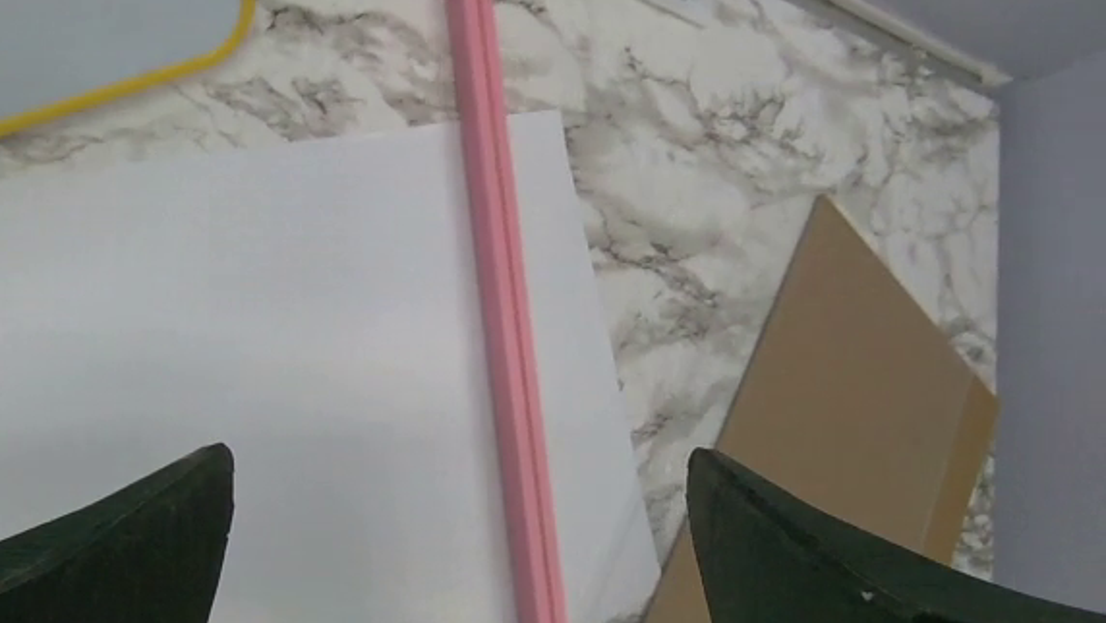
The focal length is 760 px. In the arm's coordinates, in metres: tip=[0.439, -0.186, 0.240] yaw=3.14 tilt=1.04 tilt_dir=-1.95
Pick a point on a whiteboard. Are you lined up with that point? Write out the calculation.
Whiteboard: pixel (16, 6)
Where the gripper would land, going straight down: (210, 436)
Gap right in the picture: about -0.079 m
Gap up in the picture: about 0.150 m
Picture right, in the arm's axes = (cos(yaw), sin(yaw)) = (cos(3.14), sin(3.14)) = (-1.000, 0.002)
Picture up, in the arm's axes = (-sin(yaw), cos(yaw)) = (-0.002, -1.000)
Move = gap right * picture right + gap up * picture up = -0.079 * (-1.000, 0.002) + 0.150 * (-0.002, -1.000) = (0.079, -0.150) m
New position = tip + move = (0.439, -0.186) + (0.079, -0.150) = (0.518, -0.336) m
Length of the move = sqrt(0.079^2 + (-0.150)^2) = 0.170 m
Lined up (within 0.02 m)? 0.170 >= 0.02, so no
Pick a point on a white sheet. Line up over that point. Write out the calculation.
White sheet: pixel (82, 329)
Where the gripper would land, going straight down: (210, 436)
Gap right in the picture: about -0.052 m
Gap up in the picture: about 0.044 m
Picture right, in the arm's axes = (cos(yaw), sin(yaw)) = (cos(3.14), sin(3.14)) = (-1.000, 0.002)
Picture up, in the arm's axes = (-sin(yaw), cos(yaw)) = (-0.002, -1.000)
Move = gap right * picture right + gap up * picture up = -0.052 * (-1.000, 0.002) + 0.044 * (-0.002, -1.000) = (0.052, -0.044) m
New position = tip + move = (0.439, -0.186) + (0.052, -0.044) = (0.491, -0.230) m
Length of the move = sqrt(0.052^2 + (-0.044)^2) = 0.068 m
Already lined up (within 0.02 m)? 0.068 >= 0.02, so no
